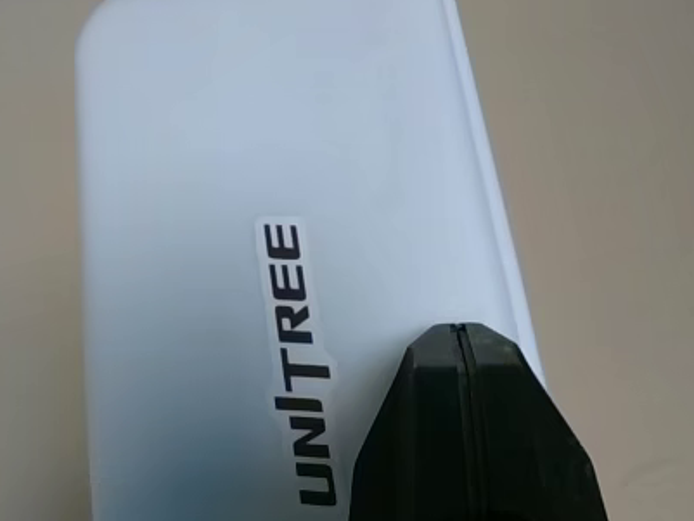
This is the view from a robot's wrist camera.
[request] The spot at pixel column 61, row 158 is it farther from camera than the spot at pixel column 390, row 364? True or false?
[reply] True.
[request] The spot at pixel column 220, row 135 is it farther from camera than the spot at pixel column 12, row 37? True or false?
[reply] False.
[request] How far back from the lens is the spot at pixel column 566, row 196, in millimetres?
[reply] 165 mm.
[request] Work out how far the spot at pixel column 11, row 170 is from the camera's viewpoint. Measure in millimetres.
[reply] 168 mm.
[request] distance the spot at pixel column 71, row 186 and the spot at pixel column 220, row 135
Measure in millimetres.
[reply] 43 mm.
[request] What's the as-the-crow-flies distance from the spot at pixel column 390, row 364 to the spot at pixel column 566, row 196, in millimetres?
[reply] 71 mm.
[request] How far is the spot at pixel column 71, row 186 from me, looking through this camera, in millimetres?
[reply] 166 mm.
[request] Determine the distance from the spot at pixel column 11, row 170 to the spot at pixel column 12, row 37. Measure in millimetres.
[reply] 38 mm.
